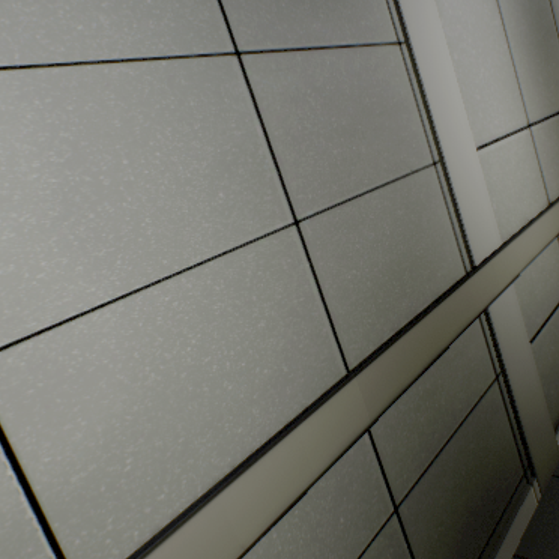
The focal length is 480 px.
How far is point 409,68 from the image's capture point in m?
1.81

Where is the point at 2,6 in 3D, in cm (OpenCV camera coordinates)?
(-52, -53, 96)

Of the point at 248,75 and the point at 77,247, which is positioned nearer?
the point at 77,247

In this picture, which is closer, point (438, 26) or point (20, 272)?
point (20, 272)

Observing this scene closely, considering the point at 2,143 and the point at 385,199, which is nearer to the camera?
the point at 2,143

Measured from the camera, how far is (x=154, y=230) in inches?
44.1

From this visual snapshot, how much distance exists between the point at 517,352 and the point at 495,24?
5.62 ft

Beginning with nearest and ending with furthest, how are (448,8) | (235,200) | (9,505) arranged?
(9,505) → (235,200) → (448,8)

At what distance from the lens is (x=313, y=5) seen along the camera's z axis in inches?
58.8

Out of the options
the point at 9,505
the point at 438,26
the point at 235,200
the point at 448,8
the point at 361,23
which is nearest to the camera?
the point at 9,505

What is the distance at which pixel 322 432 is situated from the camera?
133 centimetres

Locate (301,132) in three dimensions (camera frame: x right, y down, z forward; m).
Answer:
(0.07, -0.44, 1.42)

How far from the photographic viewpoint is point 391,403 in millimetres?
1518

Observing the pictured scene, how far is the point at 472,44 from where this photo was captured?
7.15ft

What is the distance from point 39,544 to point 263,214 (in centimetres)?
84

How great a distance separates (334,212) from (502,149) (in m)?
1.33

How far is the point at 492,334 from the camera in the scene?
203cm

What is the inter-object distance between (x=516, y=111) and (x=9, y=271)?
2487 mm

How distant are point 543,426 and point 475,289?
0.89 metres

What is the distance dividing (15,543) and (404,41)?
1.90 m

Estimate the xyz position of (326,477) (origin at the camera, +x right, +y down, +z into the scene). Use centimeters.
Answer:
(14, 55, 139)

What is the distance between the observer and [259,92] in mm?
1333

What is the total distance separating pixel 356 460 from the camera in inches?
57.7
